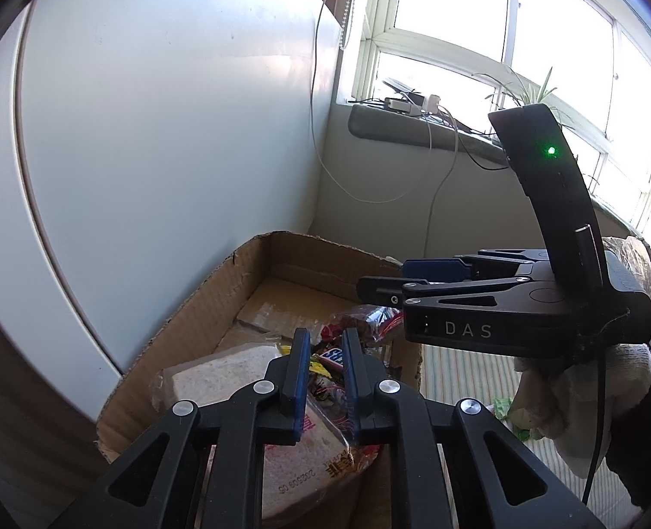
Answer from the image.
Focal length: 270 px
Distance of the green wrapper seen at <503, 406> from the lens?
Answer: 18.8 cm
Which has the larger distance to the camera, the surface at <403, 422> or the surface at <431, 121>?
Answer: the surface at <431, 121>
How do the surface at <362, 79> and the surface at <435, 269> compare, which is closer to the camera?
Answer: the surface at <435, 269>
